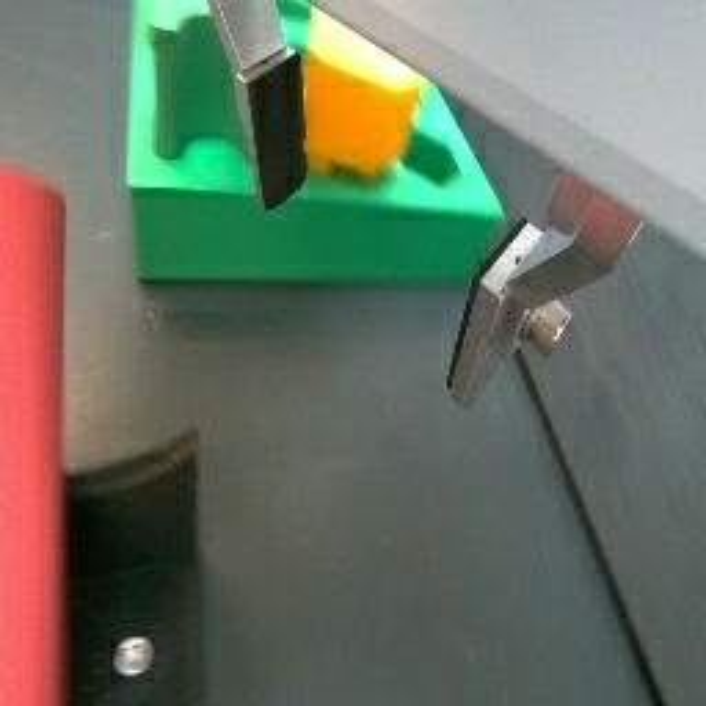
Report the depth value at the spot at (252, 186). Measure in millimetres.
Answer:
232 mm
Need depth of the spot at (417, 147) from the camera. Measure in millimetres.
Answer:
320 mm
I'd like the distance from the camera to the spot at (616, 442). Measure in millimetres.
Answer:
243 mm
Is the distance from the camera to the spot at (103, 86) smaller than the distance from the camera to the spot at (175, 324)?
Answer:
no
What's the distance between the spot at (616, 442) and the spot at (103, 86)? Measure in millimetres.
Answer:
395 mm
